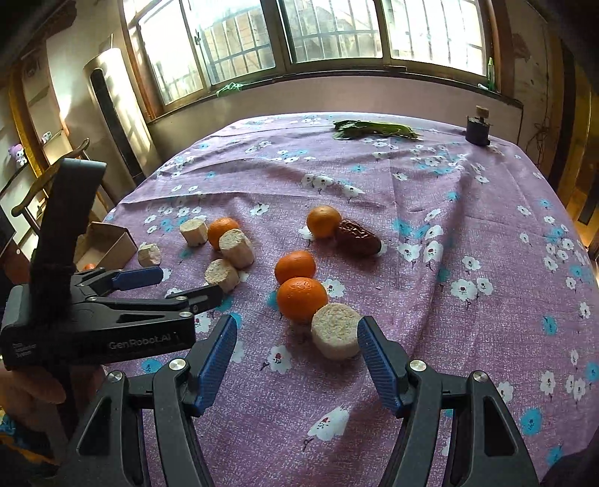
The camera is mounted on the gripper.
Depth to the spot at pixel (438, 282), please.
A) 58 cm B) 17 cm C) 31 cm
B)
Depth to the spot at pixel (408, 366), please.
A) 7 cm B) 11 cm
A)
Depth to the spot at pixel (289, 75), please.
A) 274 cm B) 453 cm C) 100 cm D) 165 cm
C)
Depth to the spot at pixel (198, 193), please.
A) 11 cm B) 36 cm C) 20 cm
B)
Depth to the spot at pixel (460, 141), please.
A) 36 cm B) 54 cm C) 82 cm D) 123 cm
A)
Depth to the spot at pixel (172, 297), please.
A) 13 cm B) 19 cm
A)
Is the spot at pixel (237, 362) less than 40 cm out from the lens?
A) Yes B) No
A)
